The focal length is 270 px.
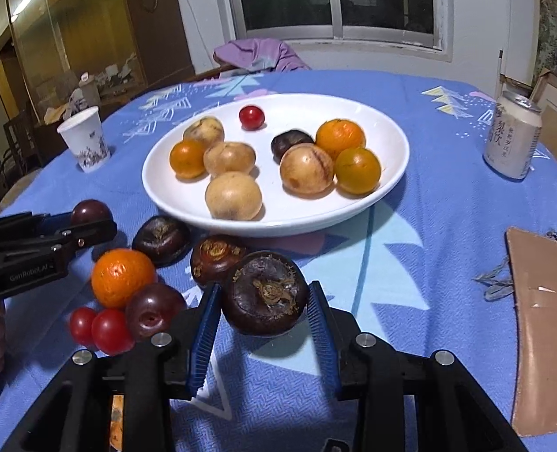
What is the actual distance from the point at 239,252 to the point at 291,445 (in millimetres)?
120

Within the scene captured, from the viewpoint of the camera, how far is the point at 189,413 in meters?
0.117

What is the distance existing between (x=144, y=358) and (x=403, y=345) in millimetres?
132

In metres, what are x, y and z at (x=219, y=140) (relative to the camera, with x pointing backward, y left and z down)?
(-0.272, 0.062, -0.091)

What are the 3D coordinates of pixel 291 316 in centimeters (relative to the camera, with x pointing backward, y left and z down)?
(-10.9, -0.5, 3.8)

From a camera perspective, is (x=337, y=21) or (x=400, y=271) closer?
(x=400, y=271)

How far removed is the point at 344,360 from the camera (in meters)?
0.072

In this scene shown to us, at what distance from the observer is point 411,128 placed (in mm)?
315

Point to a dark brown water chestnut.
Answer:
[265, 293]

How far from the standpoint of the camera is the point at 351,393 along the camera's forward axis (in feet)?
0.212

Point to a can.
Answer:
(513, 140)

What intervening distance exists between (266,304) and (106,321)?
0.334 ft

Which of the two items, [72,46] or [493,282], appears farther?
[72,46]

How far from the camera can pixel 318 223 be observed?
163 millimetres

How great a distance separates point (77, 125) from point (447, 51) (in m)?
1.491

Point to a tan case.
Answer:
(550, 334)

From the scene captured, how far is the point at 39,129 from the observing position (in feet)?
3.697

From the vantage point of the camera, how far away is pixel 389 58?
3.503 feet

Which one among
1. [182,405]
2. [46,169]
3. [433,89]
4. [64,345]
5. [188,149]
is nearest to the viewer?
[182,405]

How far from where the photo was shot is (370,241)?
0.192 metres
